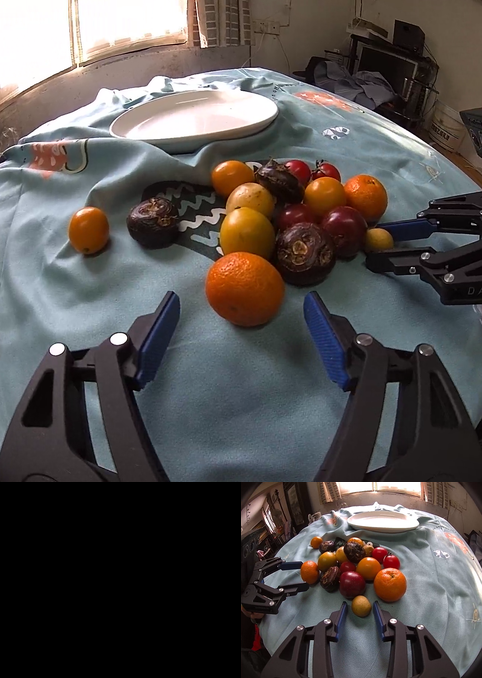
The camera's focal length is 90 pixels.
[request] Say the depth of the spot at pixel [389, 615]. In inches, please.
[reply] ~3.5 inches.
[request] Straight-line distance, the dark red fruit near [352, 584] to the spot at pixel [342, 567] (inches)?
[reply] ~1.9 inches.
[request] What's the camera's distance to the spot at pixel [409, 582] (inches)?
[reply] ~5.2 inches.
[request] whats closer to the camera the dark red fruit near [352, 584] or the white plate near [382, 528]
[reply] The dark red fruit.
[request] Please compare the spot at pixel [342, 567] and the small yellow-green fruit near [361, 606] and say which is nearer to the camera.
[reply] The small yellow-green fruit near [361, 606].
